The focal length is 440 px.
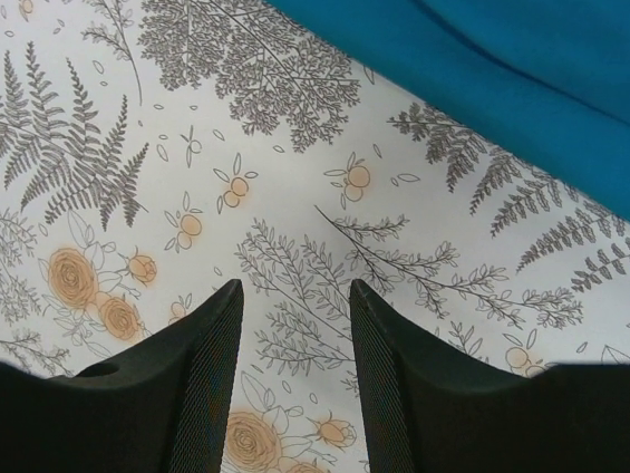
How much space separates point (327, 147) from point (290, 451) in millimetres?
166

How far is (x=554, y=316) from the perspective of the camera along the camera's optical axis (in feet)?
0.609

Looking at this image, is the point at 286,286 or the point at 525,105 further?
the point at 286,286

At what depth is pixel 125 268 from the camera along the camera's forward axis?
0.252m

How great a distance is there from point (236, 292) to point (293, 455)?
0.151 metres

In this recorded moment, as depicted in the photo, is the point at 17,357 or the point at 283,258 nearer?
the point at 283,258

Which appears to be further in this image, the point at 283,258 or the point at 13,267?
the point at 13,267

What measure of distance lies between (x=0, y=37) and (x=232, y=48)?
0.507ft

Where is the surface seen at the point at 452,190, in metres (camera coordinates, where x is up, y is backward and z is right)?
(0.020, -0.188, 0.058)

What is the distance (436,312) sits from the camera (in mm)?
201

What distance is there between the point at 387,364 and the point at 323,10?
155 millimetres

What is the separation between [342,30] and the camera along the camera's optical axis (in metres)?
0.183

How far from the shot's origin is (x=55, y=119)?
247 mm

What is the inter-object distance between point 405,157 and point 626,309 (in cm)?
10.6

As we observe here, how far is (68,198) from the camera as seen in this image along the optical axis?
0.839ft

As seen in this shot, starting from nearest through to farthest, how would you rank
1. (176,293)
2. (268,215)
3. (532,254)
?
(532,254) < (268,215) < (176,293)

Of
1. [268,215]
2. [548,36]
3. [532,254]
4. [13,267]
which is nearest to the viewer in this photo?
[548,36]

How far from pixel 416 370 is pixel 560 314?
0.139 m

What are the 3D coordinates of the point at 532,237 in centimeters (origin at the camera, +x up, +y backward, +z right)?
(0.0, -18.2, 8.9)

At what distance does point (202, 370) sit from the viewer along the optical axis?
88 millimetres

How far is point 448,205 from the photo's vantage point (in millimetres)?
190

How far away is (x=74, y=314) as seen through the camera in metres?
0.273

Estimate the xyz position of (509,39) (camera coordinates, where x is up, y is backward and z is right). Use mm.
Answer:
(74, -166, 73)
